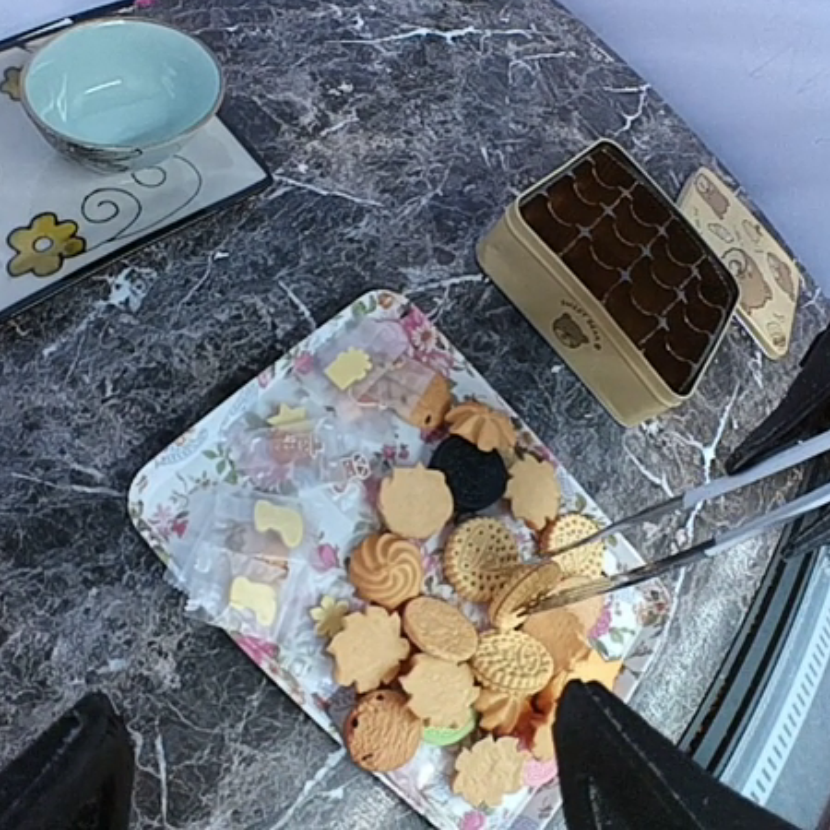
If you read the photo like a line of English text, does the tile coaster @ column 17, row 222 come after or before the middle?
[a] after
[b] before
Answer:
[b] before
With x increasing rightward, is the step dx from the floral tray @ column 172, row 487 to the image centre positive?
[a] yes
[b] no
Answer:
[a] yes
